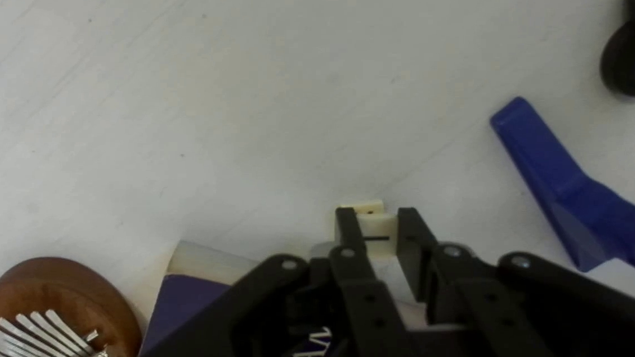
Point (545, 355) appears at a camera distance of 8 cm.
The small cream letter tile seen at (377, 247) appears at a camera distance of 18 cm.
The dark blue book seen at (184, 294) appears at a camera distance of 15 cm.
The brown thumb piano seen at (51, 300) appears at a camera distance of 16 cm.
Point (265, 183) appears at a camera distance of 17 cm.
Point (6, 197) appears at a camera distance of 16 cm.
